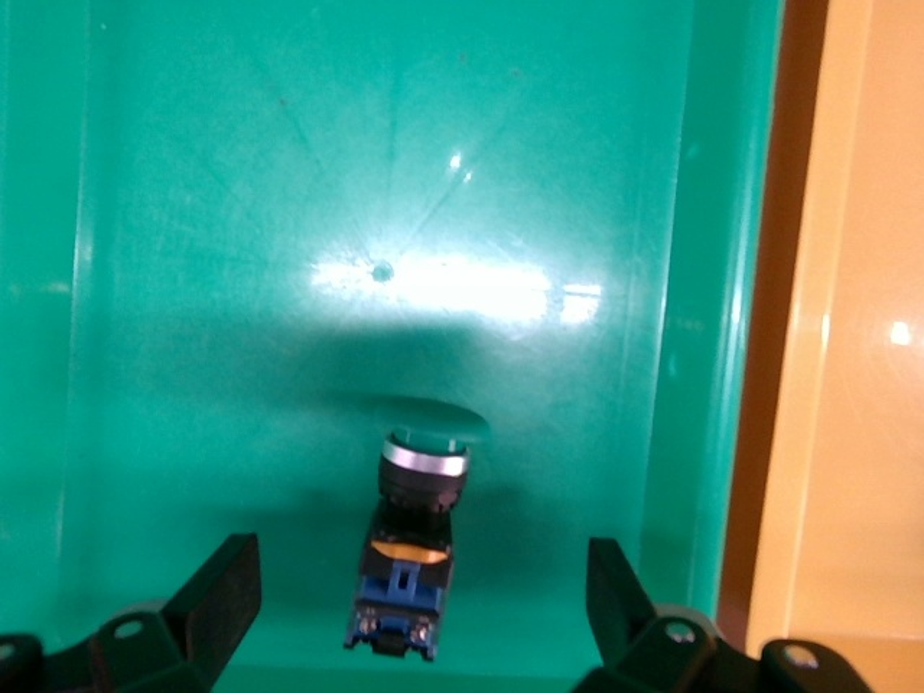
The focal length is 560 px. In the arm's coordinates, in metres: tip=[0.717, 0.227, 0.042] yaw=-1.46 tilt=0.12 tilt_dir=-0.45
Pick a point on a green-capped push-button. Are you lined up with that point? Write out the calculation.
Green-capped push-button: pixel (416, 542)
Going straight down, the gripper lands at: (428, 537)
Gap right in the picture: about -0.003 m
Gap up in the picture: about -0.002 m
Picture right, in the arm's axes = (cos(yaw), sin(yaw)) = (cos(-1.46), sin(-1.46)) = (0.111, -0.994)
Picture up, in the arm's axes = (-sin(yaw), cos(yaw)) = (0.994, 0.111)
Move = gap right * picture right + gap up * picture up = -0.003 * (0.111, -0.994) + (-0.002) * (0.994, 0.111) = (-0.002, 0.003) m
New position = tip + move = (0.717, 0.227) + (-0.002, 0.003) = (0.715, 0.230) m
Length of the move = sqrt((-0.002)^2 + 0.003^2) = 0.004 m
Lined up (within 0.02 m)? 0.004 < 0.02, so yes
